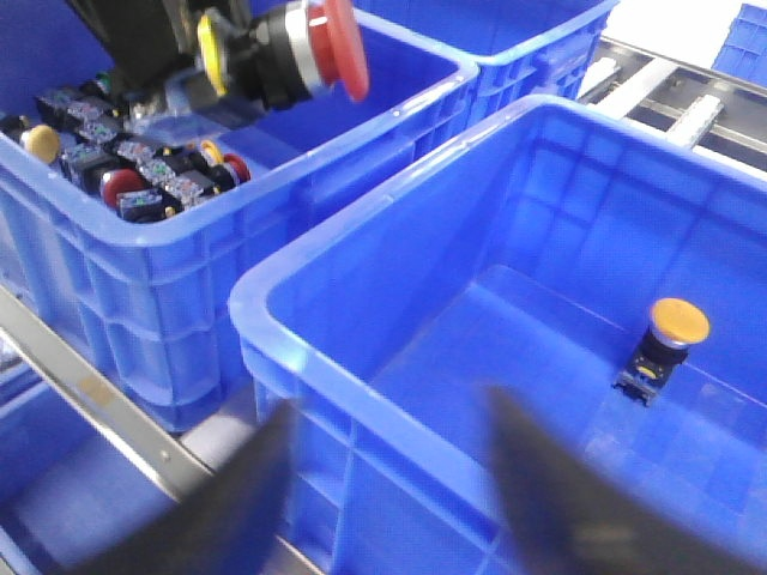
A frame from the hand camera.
### From the wrist camera's view, if the gripper slides right, is it moving away from or toward the yellow button at pixel (677, 318)?
Toward.

### In a horizontally flipped, selfie-style version of this photo, is the blue crate at pixel (509, 262) on the right or left?
Left.

